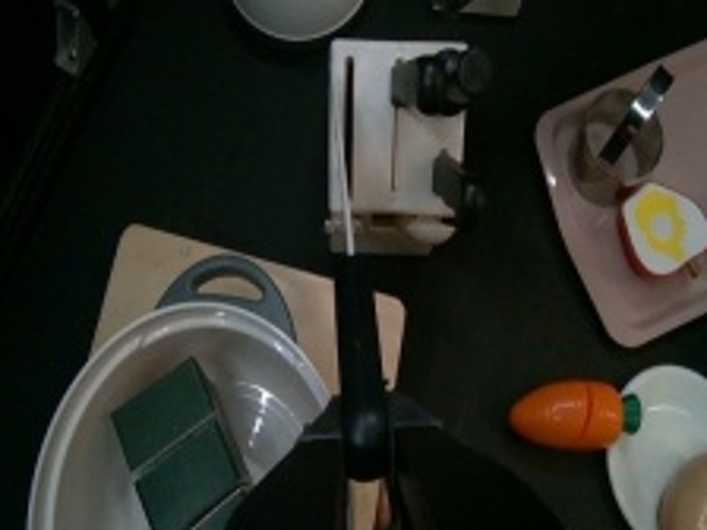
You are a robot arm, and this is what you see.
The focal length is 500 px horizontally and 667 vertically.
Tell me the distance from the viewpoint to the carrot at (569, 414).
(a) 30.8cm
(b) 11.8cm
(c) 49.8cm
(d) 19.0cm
(a) 30.8cm
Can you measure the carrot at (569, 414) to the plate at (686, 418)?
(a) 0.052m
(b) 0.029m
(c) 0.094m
(c) 0.094m
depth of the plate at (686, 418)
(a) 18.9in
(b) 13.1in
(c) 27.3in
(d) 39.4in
(b) 13.1in
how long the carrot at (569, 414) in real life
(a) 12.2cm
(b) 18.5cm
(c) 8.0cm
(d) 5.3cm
(c) 8.0cm
